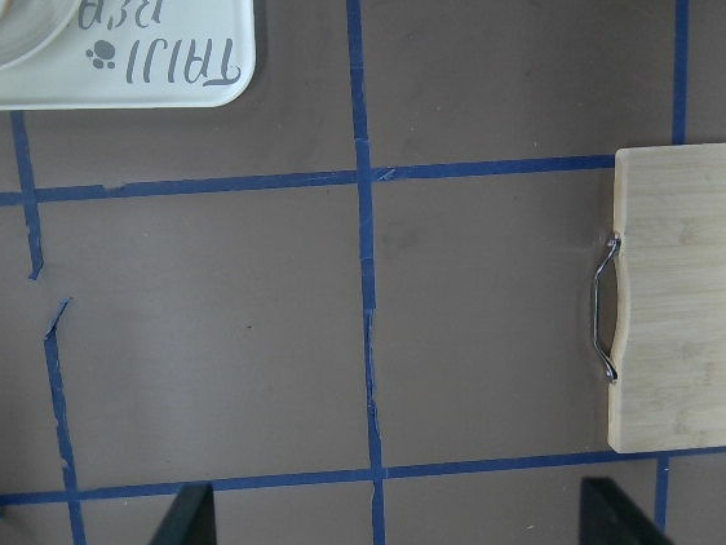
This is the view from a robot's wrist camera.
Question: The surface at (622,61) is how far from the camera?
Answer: 440 mm

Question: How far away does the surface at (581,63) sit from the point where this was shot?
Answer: 438 mm

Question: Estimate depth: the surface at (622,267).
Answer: 453 mm

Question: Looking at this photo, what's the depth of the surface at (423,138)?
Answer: 440 mm

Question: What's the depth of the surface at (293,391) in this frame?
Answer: 467 mm

